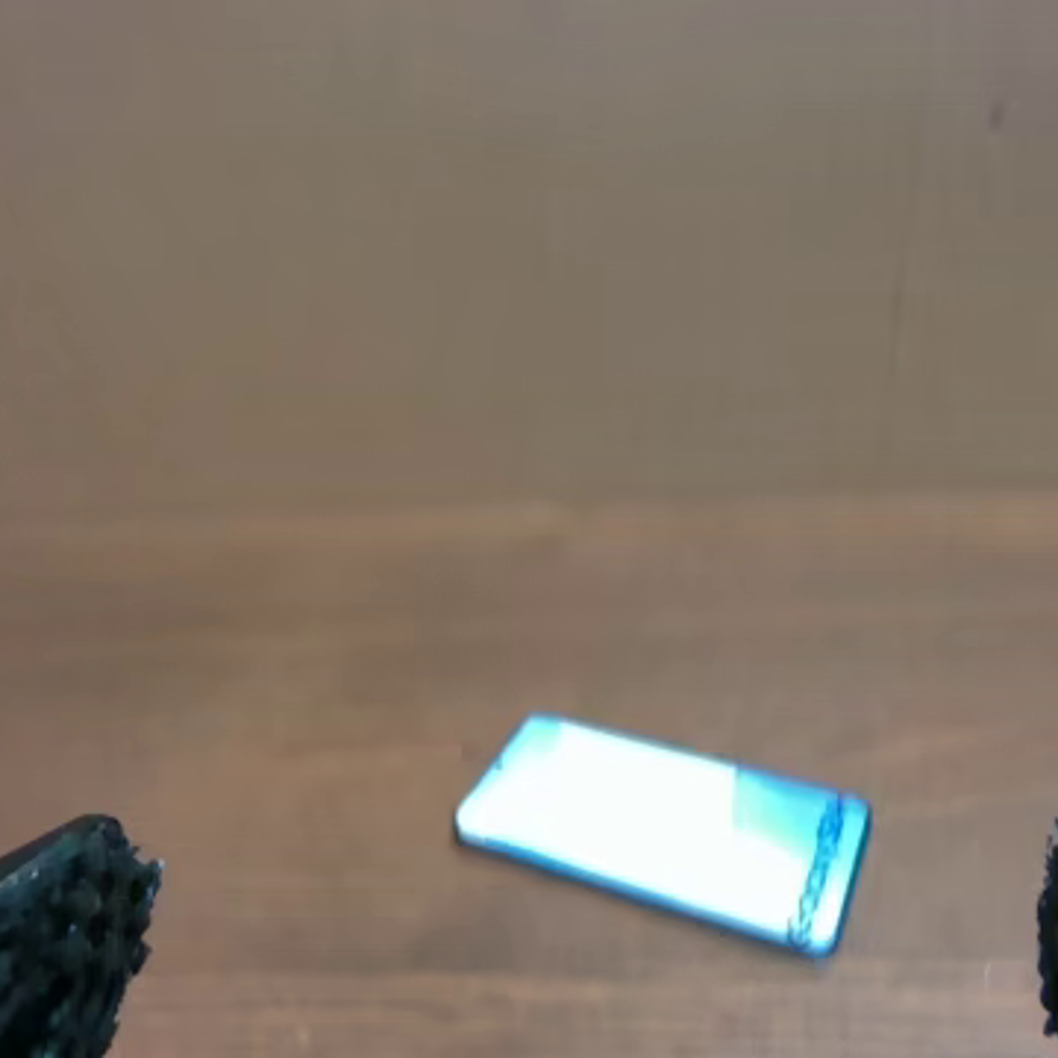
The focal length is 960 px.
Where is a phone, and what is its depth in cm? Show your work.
Location: (662, 833)
Endpoints: (483, 776), (853, 882)
Size in pixels = sqrt((853 - 483)**2 + (882 - 776)**2) = 385 px
Actual size ~ 15.7 cm
Distance = focal length * actual size / size in pixels = 960 * 15.7 / 385 = 39.1 cm
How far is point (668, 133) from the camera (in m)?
0.559
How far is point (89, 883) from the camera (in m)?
0.087
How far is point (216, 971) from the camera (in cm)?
34.4
